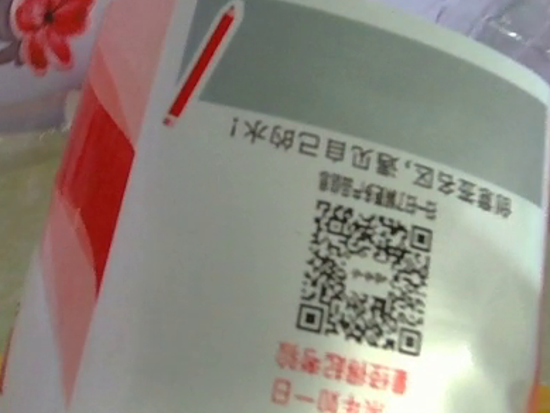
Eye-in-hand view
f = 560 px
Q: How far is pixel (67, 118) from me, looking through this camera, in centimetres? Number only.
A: 51.3
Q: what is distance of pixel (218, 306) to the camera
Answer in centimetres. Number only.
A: 4.9
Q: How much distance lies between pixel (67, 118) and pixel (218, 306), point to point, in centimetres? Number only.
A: 51.3
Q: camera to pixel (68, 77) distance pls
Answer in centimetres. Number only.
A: 50.1
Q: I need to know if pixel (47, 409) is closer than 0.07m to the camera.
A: Yes
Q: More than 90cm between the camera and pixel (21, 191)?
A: No
